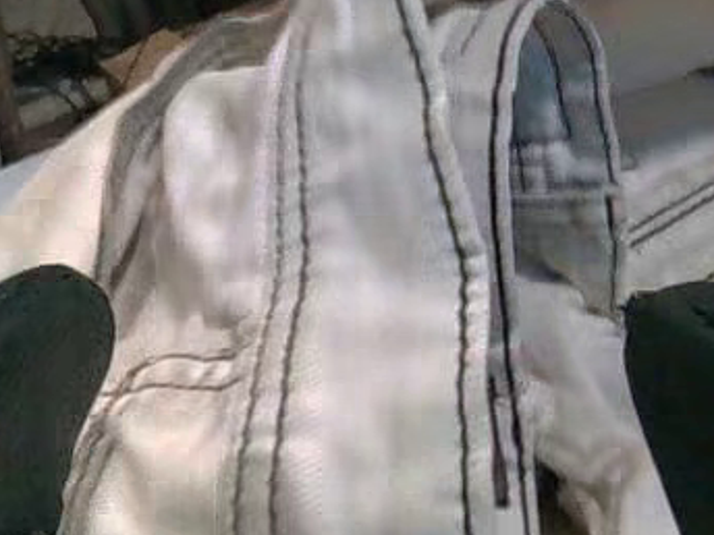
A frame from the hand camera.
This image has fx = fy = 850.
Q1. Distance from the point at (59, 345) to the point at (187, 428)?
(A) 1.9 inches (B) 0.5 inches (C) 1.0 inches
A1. (A)

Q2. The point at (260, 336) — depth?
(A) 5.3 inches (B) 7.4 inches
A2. (A)

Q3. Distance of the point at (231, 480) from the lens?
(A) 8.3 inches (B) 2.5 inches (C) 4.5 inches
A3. (C)

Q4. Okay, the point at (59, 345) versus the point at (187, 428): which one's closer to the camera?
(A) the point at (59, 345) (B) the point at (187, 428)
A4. (A)

